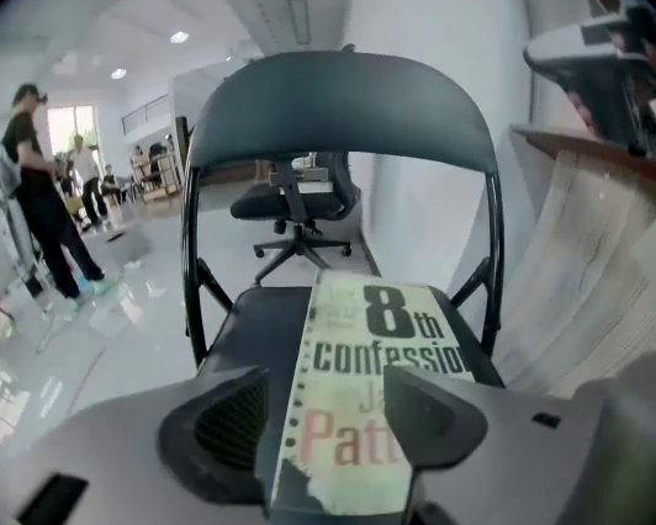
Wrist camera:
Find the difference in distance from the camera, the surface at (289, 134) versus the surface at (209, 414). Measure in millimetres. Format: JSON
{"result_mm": 169}
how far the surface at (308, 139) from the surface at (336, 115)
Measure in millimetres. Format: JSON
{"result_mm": 48}
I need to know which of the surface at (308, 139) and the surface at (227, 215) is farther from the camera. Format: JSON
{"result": "surface at (227, 215)"}
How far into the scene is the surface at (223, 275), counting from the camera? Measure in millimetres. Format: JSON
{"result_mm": 1031}
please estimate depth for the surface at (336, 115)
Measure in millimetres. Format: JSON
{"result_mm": 209}
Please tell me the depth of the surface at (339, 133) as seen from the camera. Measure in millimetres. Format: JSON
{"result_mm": 217}
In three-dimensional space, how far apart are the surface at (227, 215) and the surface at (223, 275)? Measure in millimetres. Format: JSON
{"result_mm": 512}
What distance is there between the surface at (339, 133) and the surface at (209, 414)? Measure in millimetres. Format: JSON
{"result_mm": 283}
